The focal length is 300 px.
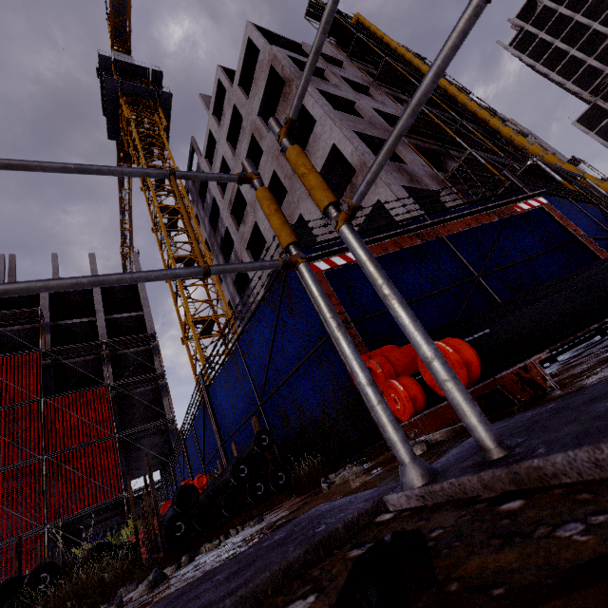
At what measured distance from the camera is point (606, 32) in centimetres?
5425

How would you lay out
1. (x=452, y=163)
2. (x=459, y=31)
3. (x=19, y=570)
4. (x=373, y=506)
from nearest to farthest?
1. (x=459, y=31)
2. (x=373, y=506)
3. (x=19, y=570)
4. (x=452, y=163)

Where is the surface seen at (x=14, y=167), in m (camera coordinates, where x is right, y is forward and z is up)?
(-0.90, 0.95, 0.43)

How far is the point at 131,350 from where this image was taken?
92.2 ft

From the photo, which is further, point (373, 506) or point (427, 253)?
point (427, 253)

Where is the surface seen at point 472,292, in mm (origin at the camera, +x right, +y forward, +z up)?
(1970, 3551, 139)

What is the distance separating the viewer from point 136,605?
126 centimetres

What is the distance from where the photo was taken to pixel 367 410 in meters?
2.92

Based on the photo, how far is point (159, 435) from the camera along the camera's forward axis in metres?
25.2

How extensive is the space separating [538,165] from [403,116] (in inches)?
413

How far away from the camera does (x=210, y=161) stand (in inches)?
1171

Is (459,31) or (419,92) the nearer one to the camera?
(459,31)

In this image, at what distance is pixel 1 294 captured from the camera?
0.72 m

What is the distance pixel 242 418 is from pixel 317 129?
14344mm

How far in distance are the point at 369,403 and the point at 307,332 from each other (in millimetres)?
2685

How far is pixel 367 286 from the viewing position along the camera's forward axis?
3510 mm

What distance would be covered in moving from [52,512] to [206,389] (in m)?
21.0

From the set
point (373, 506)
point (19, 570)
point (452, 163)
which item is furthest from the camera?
point (452, 163)

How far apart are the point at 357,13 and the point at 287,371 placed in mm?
33137

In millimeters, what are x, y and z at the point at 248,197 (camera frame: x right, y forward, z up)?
(-4013, 21953, 7718)

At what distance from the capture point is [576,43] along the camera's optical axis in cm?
6062

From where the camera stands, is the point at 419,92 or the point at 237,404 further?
the point at 237,404

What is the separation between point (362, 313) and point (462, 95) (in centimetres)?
2270
